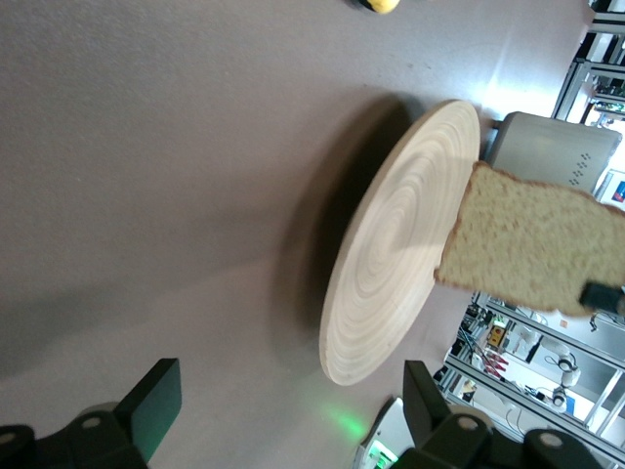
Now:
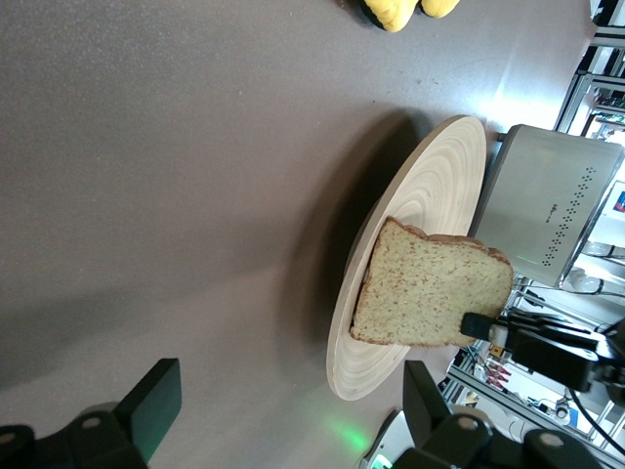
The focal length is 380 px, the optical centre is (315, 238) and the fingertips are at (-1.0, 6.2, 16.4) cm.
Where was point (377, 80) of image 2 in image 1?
[367, 63]
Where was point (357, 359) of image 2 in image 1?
[351, 344]
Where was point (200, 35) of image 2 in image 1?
[184, 13]
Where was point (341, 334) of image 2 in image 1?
[334, 319]
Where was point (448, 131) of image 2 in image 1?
[440, 115]
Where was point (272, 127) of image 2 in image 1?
[261, 109]
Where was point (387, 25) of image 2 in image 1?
[376, 6]
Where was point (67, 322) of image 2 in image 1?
[58, 311]
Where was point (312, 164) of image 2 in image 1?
[302, 148]
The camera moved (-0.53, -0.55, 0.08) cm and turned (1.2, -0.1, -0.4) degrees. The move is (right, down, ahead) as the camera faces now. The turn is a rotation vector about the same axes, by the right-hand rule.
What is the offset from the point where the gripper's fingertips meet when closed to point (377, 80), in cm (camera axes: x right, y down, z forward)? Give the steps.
Same point in image 1: (367, 63)
Lens distortion: small
With the camera's turn undone = (367, 63) rotated by (-1.2, 0.1, 0.4) degrees = (368, 73)
Parallax in x = 368 − 377 = -9 px, too small to triangulate
Depth ≈ 27.1 cm
Right of the camera = (x − centre x) × depth ÷ focal length = (377 − 315) × 27.1 ÷ 380 = 4.4 cm
Down from the camera = (y − centre y) × depth ÷ focal length = (80 − 238) × 27.1 ÷ 380 = -11.3 cm
From the fingertips = (right, down, depth) − fingertips = (4.4, -11.3, 27.1) − (-1.0, 6.2, 16.4) = (5.4, -17.5, 10.7) cm
Between the fingers? no
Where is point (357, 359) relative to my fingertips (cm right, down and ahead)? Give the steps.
Same point in image 1: (351, 344)
Lens distortion: small
With the camera's turn undone = (351, 344) rotated by (-1.2, 0.1, 0.4) degrees = (351, 353)
Parallax in x = 351 − 357 = -6 px, too small to triangulate
Depth ≈ 38.4 cm
Right of the camera = (x − centre x) × depth ÷ focal length = (357 − 315) × 38.4 ÷ 380 = 4.2 cm
Down from the camera = (y − centre y) × depth ÷ focal length = (359 − 238) × 38.4 ÷ 380 = 12.2 cm
From the fingertips = (right, down, depth) − fingertips = (4.2, 12.2, 38.4) − (-1.0, 6.2, 16.4) = (5.2, 6.0, 22.0) cm
Between the fingers? no
